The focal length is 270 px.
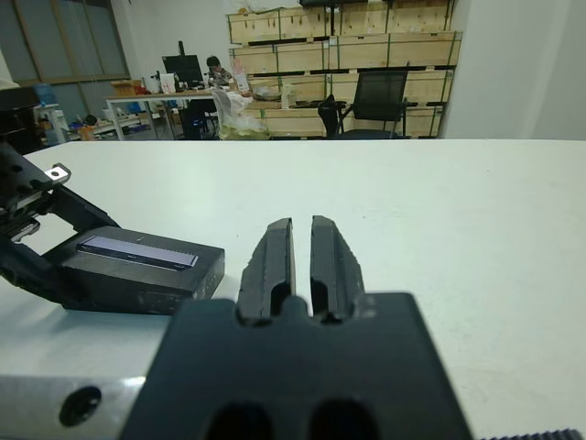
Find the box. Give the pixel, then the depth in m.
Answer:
(137, 284), 0.182 m

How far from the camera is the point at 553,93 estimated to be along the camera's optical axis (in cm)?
155.4

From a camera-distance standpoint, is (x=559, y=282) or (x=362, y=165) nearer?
(x=559, y=282)

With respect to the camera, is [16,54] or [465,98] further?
[16,54]

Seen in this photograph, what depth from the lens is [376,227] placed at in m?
0.29

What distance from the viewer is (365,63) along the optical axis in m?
2.28

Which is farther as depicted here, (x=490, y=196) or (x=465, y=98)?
(x=465, y=98)

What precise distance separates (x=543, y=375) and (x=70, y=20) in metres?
5.57

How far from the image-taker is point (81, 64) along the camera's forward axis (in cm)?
373.1

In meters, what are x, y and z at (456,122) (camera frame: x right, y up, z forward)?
(1.243, 0.910, 2.188)

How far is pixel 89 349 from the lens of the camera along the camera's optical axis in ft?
0.56

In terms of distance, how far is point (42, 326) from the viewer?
7.41 inches

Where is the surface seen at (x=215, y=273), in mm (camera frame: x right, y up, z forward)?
(-67, -30, 210)

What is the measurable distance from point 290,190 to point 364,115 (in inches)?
83.08

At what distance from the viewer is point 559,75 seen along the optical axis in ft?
4.91

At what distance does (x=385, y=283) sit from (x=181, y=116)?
3.83 m

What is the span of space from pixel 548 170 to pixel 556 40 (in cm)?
180.4

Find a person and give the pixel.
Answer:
(215,65)

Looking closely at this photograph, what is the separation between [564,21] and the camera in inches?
54.83
